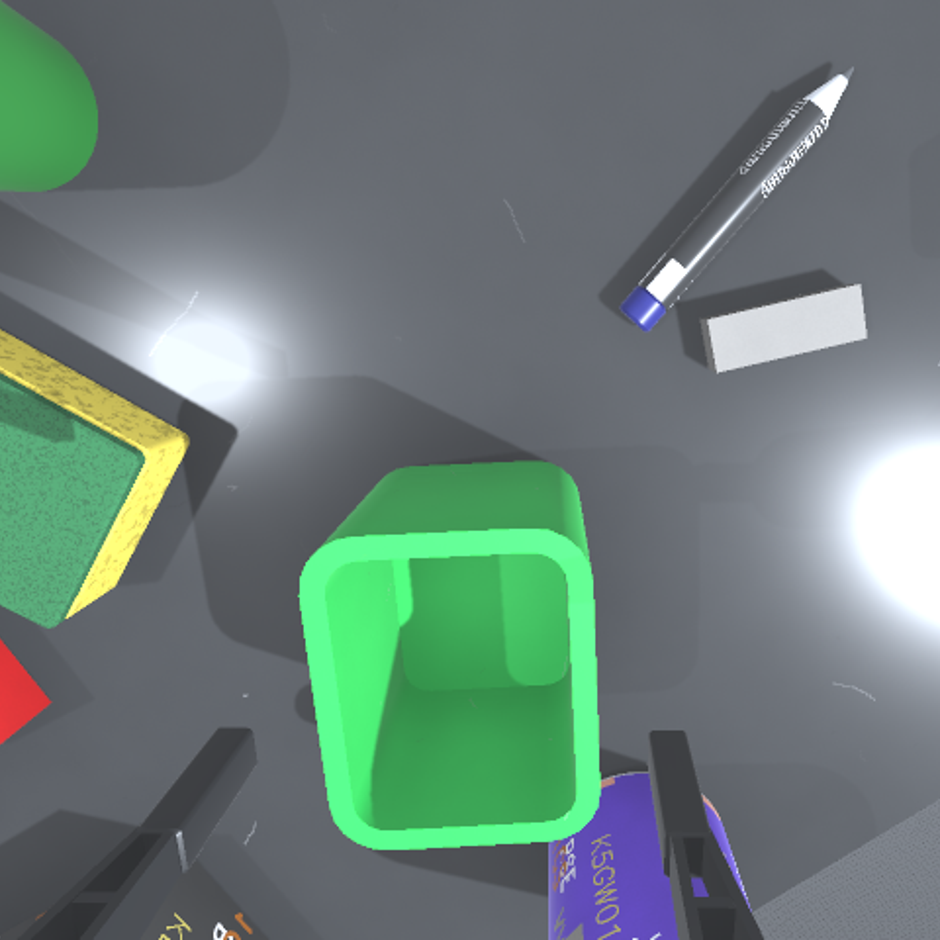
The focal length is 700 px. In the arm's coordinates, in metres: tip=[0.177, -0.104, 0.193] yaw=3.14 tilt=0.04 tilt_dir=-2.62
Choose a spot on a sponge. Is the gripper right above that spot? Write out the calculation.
Sponge: at (40, 472)
Where the gripper would land: (499, 520)
Error right in the image ~ -0.139 m
Error up in the image ~ 0.027 m
Image right, in the arm's axes = (cos(yaw), sin(yaw)) = (cos(3.14), sin(3.14)) = (-1.000, 0.002)
Image up, in the arm's axes = (-sin(yaw), cos(yaw)) = (-0.002, -1.000)
Move = error right * image right + error up * image up = -0.139 * (-1.000, 0.002) + 0.027 * (-0.002, -1.000) = (0.139, -0.027) m
Target = tip + move = (0.177, -0.104) + (0.139, -0.027) = (0.316, -0.131) m
Distance to move = sqrt(0.139**2 + (-0.027)**2) = 0.142 m
Lined up (within 0.02 m)? 0.142 >= 0.02, so no
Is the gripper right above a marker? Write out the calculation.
Marker: at (733, 204)
Where the gripper would land: (499, 520)
Error right in the image ~ 0.078 m
Error up in the image ~ 0.107 m
Image right, in the arm's axes = (cos(yaw), sin(yaw)) = (cos(3.14), sin(3.14)) = (-1.000, 0.002)
Image up, in the arm's axes = (-sin(yaw), cos(yaw)) = (-0.002, -1.000)
Move = error right * image right + error up * image up = 0.078 * (-1.000, 0.002) + 0.107 * (-0.002, -1.000) = (-0.078, -0.107) m
Target = tip + move = (0.177, -0.104) + (-0.078, -0.107) = (0.099, -0.211) m
Distance to move = sqrt((-0.078)**2 + (-0.107)**2) = 0.132 m
Lined up (within 0.02 m)? 0.132 >= 0.02, so no
